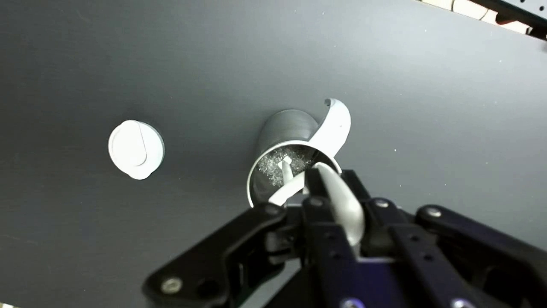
Between the point at <209, 232> and the brush @ <348, 214>, which is further from where the shot was taken?
Answer: Checking the brush @ <348, 214> against the point at <209, 232>, the farther from the camera turns out to be the point at <209, 232>.
Can you estimate how far the brush @ <348, 214> is from the point at <43, 229>? Roughly is fine.
Answer: The distance of the point at <43, 229> from the brush @ <348, 214> is about 63 centimeters.
Report the depth value at the point at <116, 199>. Roughly is fine.
Answer: The point at <116, 199> has a depth from the camera of 54 centimeters.
Between the point at <82, 88> and the point at <194, 116>, how far is it? Roughly is fine.
Answer: The point at <194, 116> and the point at <82, 88> are 18 centimeters apart.
